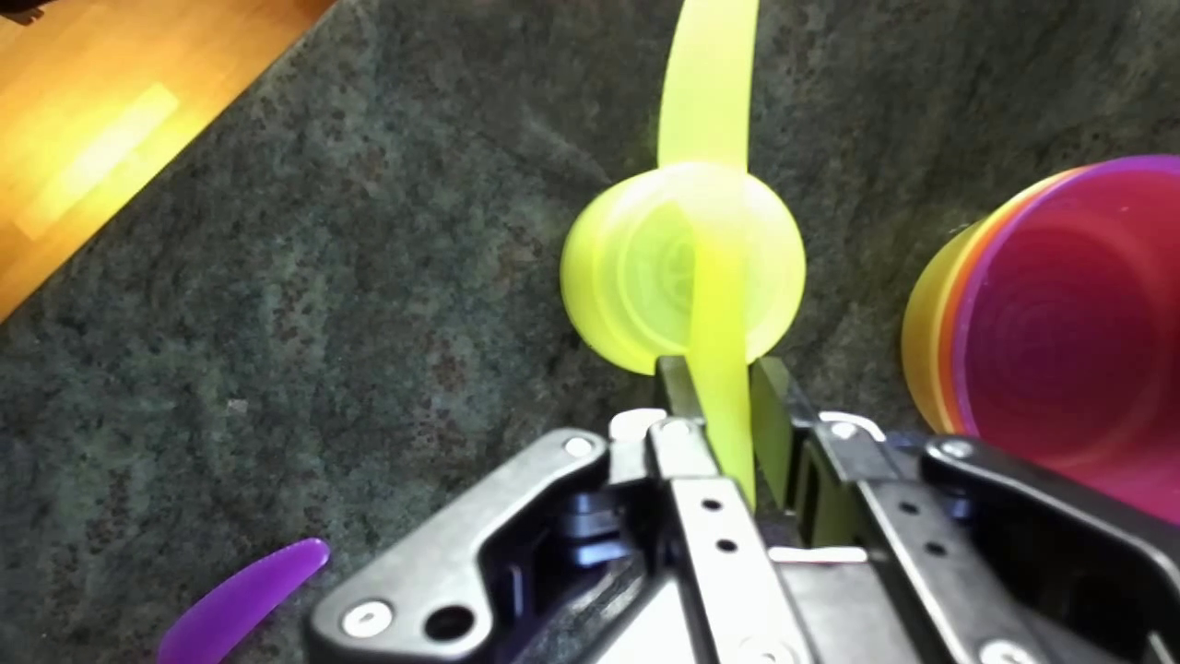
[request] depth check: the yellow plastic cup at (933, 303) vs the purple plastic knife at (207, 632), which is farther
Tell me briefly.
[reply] The purple plastic knife is farther.
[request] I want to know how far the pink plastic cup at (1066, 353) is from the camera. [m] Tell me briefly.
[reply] I'd say 0.253 m.
